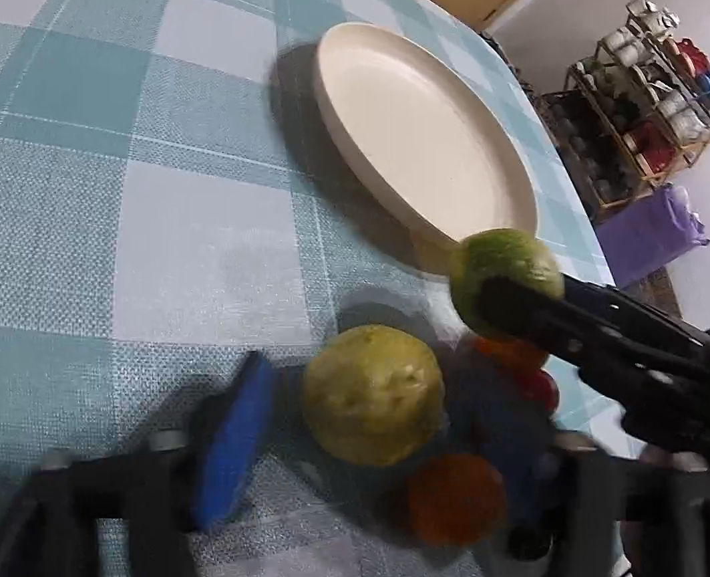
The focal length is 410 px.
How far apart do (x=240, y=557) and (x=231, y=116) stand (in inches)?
7.82

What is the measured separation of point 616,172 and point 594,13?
1127 mm

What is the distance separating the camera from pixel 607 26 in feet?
5.47

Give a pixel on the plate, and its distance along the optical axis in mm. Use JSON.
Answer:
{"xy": [425, 134], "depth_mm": 294}

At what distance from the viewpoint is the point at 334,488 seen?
151 millimetres

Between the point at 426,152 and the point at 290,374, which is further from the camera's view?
the point at 426,152

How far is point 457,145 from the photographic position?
0.32 m

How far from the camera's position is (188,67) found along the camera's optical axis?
18.6cm

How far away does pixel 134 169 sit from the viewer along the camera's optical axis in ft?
0.49

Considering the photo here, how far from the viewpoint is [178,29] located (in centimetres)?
19.0

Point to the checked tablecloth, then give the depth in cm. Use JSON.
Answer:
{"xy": [85, 168], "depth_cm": 13.5}

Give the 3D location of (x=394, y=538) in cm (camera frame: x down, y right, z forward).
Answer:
(11.0, 1.6, 15.5)

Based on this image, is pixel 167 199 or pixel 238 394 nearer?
pixel 238 394

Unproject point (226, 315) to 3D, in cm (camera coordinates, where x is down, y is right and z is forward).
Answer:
(1.1, -5.0, 15.4)

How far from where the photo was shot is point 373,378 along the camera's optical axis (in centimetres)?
10.4

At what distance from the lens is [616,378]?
0.352 feet

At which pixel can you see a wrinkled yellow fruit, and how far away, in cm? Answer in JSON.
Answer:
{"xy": [375, 396], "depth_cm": 10.3}

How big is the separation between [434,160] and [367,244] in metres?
0.11

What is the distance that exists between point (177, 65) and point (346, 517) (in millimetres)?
232

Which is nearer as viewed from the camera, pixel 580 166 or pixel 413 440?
pixel 413 440
